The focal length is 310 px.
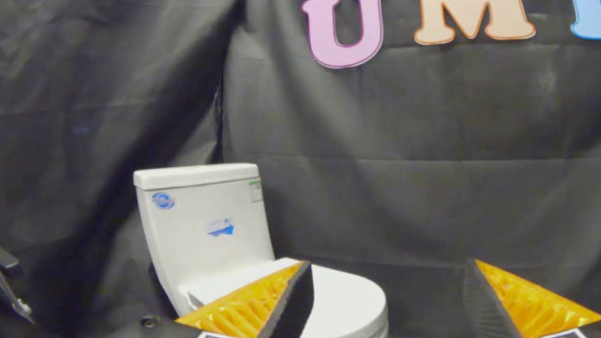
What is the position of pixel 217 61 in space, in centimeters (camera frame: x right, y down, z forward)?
(-33.0, -43.6, 107.8)

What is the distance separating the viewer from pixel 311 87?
0.974 m

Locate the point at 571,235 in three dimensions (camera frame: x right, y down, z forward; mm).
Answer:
(719, 238, 603)

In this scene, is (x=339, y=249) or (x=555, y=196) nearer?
(x=555, y=196)

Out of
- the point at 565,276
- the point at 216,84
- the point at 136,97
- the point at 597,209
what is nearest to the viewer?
the point at 597,209

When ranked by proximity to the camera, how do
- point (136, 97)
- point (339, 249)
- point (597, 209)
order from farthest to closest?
point (339, 249), point (136, 97), point (597, 209)

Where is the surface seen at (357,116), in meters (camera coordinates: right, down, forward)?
(0.165, -0.177, 0.905)

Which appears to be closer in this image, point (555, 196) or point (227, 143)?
point (555, 196)

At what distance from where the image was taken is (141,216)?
736 millimetres

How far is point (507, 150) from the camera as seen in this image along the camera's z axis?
686mm

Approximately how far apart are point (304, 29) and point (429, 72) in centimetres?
46.6

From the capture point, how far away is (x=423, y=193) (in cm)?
82.7

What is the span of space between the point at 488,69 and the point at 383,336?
0.776 meters

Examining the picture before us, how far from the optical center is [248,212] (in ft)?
2.972

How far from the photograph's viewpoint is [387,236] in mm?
901

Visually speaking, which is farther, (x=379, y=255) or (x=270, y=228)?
(x=270, y=228)

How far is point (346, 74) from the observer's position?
0.904m

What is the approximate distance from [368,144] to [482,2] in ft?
1.901

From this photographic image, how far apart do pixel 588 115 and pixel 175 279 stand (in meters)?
1.179

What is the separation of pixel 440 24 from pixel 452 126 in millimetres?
333

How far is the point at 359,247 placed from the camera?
956mm

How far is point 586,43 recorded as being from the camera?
1.614 feet

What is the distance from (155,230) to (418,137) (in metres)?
0.747
